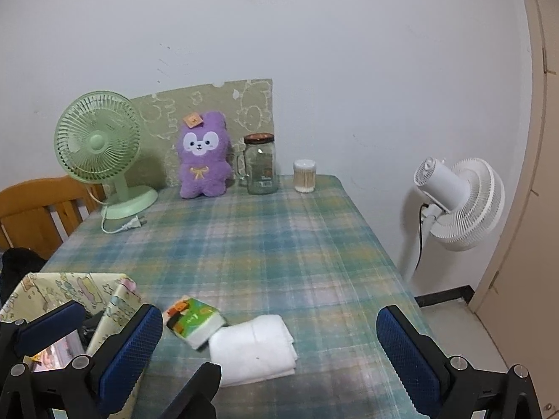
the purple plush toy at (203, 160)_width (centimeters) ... 13
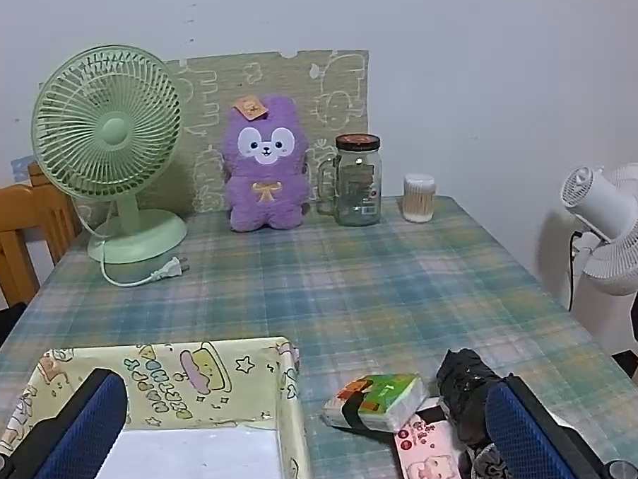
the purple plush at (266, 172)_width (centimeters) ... 13
